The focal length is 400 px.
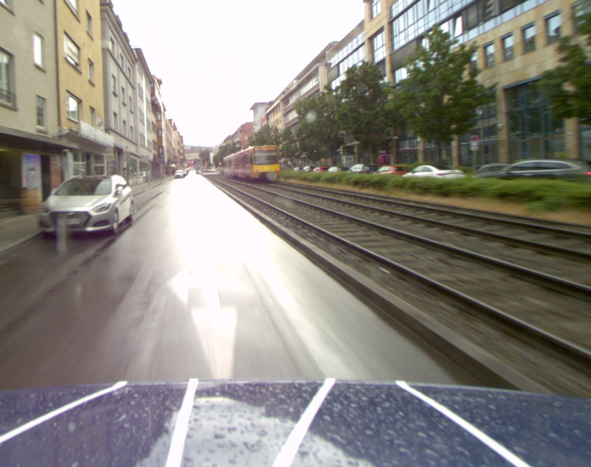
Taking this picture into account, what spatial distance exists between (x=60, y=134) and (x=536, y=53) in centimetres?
2735

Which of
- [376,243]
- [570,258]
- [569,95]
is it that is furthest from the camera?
[569,95]

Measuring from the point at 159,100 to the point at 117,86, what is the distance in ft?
98.6

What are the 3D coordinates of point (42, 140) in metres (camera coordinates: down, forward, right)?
(-3.20, 12.33, -8.92)

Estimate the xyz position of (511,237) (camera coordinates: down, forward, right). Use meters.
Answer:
(-0.01, 11.09, 4.75)

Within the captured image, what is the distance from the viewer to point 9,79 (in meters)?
11.6

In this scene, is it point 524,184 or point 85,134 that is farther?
point 85,134

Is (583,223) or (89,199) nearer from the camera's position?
(89,199)

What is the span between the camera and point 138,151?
39700mm

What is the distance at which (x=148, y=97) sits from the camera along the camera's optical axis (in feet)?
159

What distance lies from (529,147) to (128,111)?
99.8ft

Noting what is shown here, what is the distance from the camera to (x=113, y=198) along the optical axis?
31.2 feet

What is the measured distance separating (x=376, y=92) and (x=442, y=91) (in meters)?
13.3

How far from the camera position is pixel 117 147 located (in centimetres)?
2839

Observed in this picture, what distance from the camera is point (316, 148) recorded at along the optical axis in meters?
59.3

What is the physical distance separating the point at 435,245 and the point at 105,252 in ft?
23.5

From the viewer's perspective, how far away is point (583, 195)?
11280 millimetres

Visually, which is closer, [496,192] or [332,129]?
[496,192]

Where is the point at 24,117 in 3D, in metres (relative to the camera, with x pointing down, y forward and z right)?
(-4.13, 12.51, -9.90)

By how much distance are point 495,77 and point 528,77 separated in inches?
109

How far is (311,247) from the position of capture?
9143 millimetres

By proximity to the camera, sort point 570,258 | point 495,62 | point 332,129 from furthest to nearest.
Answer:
point 332,129 > point 495,62 > point 570,258

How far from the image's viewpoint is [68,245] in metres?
8.35
